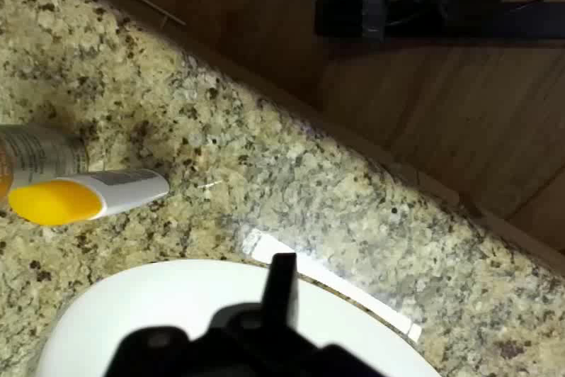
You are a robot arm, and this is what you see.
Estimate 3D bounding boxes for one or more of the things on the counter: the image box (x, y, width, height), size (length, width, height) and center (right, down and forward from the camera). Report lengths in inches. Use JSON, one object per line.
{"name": "yellow and white bottle", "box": [8, 169, 161, 57], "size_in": [1.5, 1.0, 4.4], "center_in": [-4.3, 0.1, 13.6]}

